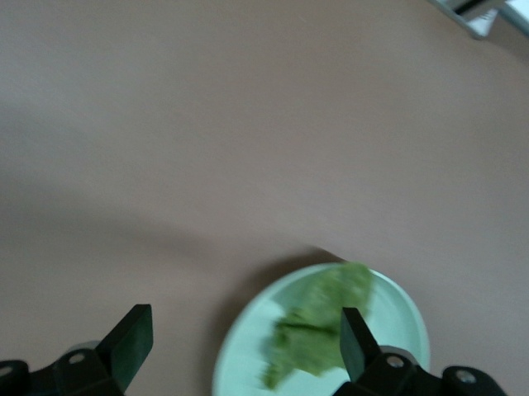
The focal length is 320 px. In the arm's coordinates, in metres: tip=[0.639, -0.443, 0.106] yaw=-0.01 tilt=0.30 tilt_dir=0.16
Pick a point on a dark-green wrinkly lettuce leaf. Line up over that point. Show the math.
Dark-green wrinkly lettuce leaf: pixel (306, 338)
Spot straight below the gripper: (217, 273)
Error right in the picture ≈ 0.067 m
Error up in the picture ≈ -0.054 m
Picture right, in the arm's axes = (cos(yaw), sin(yaw)) = (cos(-0.01), sin(-0.01)) = (1.000, -0.010)
Picture up, in the arm's axes = (-sin(yaw), cos(yaw)) = (0.010, 1.000)
Move = error right × picture right + error up × picture up = 0.067 × (1.000, -0.010) + (-0.054) × (0.010, 1.000) = (0.066, -0.055) m
Target = tip + move = (0.639, -0.443) + (0.066, -0.055) = (0.705, -0.498) m
Length of the move = √(0.066² + (-0.055)²) = 0.086 m
Already lined up (within 0.02 m)? 0.086 ≥ 0.02, so no
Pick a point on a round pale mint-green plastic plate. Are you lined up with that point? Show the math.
Round pale mint-green plastic plate: pixel (395, 322)
Spot straight below the gripper: (217, 273)
Error right in the picture ≈ 0.163 m
Error up in the picture ≈ -0.059 m
Picture right, in the arm's axes = (cos(yaw), sin(yaw)) = (cos(-0.01), sin(-0.01)) = (1.000, -0.010)
Picture up, in the arm's axes = (-sin(yaw), cos(yaw)) = (0.010, 1.000)
Move = error right × picture right + error up × picture up = 0.163 × (1.000, -0.010) + (-0.059) × (0.010, 1.000) = (0.162, -0.061) m
Target = tip + move = (0.639, -0.443) + (0.162, -0.061) = (0.801, -0.504) m
Length of the move = √(0.162² + (-0.061)²) = 0.173 m
Lined up (within 0.02 m)? 0.173 ≥ 0.02, so no
